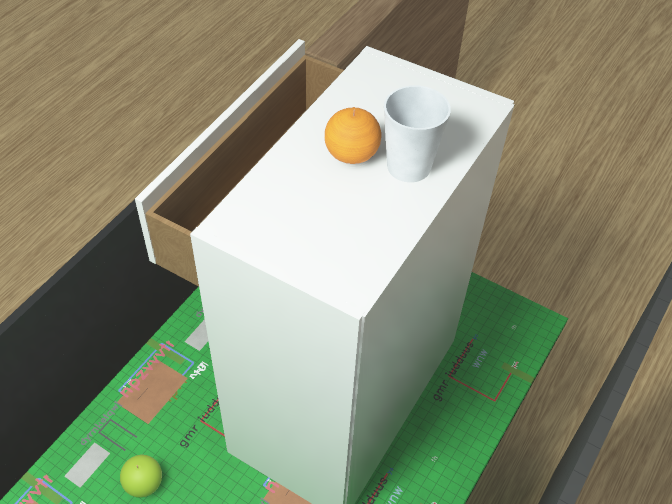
Q1. For this image, determine the depth of the cup near column 409, row 142. Use m. Digits only.
A1. 1.07

Q2. For this image, determine the depth of the spot at pixel column 452, row 496. Use m. Digits only.
A2. 1.54

Q3. For this image, determine the depth of the spot at pixel column 406, row 250. Use m. Digits only.
A3. 1.06

Q4. For this image, determine the depth of the spot at pixel column 304, row 494. Use m. Digits only.
A4. 1.51

Q5. For this image, determine the depth of the spot at pixel column 267, row 391. Use m. Digits only.
A5. 1.28

Q6. For this image, determine the depth of the spot at pixel column 49, row 401. Use m. Digits only.
A6. 1.82

Q7. How far is the spot at pixel column 255, row 448 from me, looking through this camera, in m? Digits only.
A7. 1.48

Q8. Estimate the distance between the camera and the spot at pixel column 308, row 186. Use m. Digits only.
A8. 1.13

